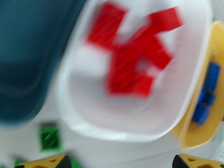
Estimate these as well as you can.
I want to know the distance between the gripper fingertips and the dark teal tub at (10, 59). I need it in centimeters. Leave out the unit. 16.8
